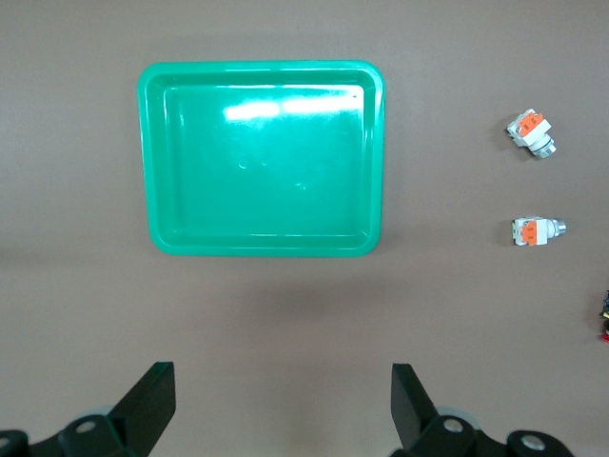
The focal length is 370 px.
the green tray at pixel <262, 158> observed depth ... 53.2 centimetres
pixel <152, 148> observed depth ... 51.1 centimetres
pixel <209, 203> observed depth ... 54.8 centimetres
pixel <422, 275> observed depth ... 55.4 centimetres
